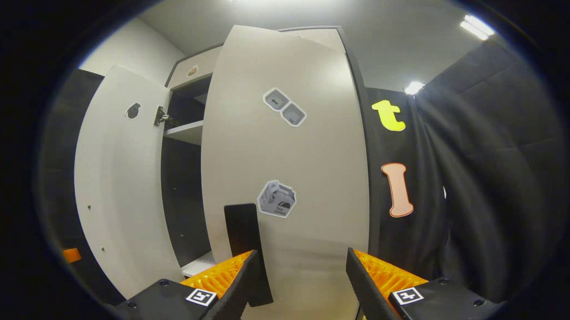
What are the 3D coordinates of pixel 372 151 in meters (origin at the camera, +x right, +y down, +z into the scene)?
(0.147, -0.020, 0.269)

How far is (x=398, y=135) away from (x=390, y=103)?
32.6cm

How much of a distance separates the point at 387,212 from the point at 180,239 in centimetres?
86.7

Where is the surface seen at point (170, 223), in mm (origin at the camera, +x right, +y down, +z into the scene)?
(-345, 196, 399)

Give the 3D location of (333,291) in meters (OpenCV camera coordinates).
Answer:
(0.086, 0.277, 0.228)

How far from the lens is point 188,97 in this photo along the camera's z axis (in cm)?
49.4

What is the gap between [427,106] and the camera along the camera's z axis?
828mm

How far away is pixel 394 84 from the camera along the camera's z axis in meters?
1.12

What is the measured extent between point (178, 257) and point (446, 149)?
1.35 metres

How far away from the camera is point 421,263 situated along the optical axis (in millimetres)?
569

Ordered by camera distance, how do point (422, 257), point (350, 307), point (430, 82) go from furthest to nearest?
point (430, 82) → point (422, 257) → point (350, 307)

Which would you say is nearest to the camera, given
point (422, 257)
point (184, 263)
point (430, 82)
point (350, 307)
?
point (350, 307)

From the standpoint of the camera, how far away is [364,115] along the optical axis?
10.96 inches

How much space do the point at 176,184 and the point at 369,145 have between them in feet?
1.74

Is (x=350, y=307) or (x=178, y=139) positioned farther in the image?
(x=178, y=139)

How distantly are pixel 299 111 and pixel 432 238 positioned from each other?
100.2 cm

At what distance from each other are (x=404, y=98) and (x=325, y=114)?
1.19 meters

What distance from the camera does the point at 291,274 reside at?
238mm

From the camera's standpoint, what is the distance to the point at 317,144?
10.72 inches

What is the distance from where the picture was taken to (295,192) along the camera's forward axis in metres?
0.26

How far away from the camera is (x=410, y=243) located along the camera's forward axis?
2.052ft

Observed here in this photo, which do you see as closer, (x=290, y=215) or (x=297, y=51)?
(x=290, y=215)

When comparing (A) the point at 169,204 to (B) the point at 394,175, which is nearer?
(A) the point at 169,204
